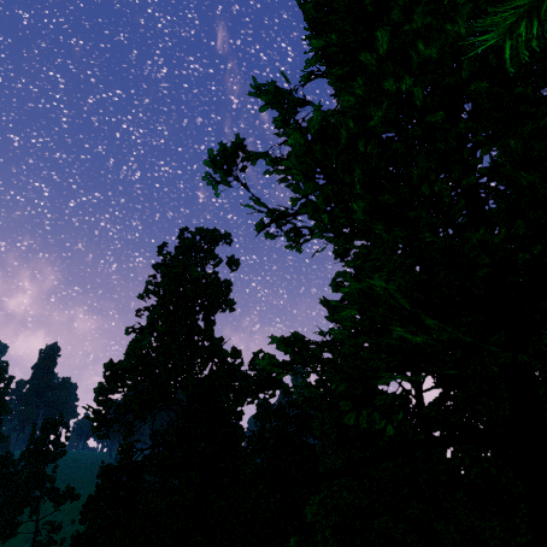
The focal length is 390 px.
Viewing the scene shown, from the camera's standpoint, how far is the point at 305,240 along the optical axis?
12896mm

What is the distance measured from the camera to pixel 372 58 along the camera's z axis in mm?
6007

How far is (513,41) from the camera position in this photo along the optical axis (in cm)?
186

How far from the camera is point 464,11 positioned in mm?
5104

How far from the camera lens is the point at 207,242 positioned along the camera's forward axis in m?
52.2

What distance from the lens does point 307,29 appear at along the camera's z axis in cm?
1398

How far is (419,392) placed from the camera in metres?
17.6

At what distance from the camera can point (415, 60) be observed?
560 centimetres

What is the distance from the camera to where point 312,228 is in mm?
9111
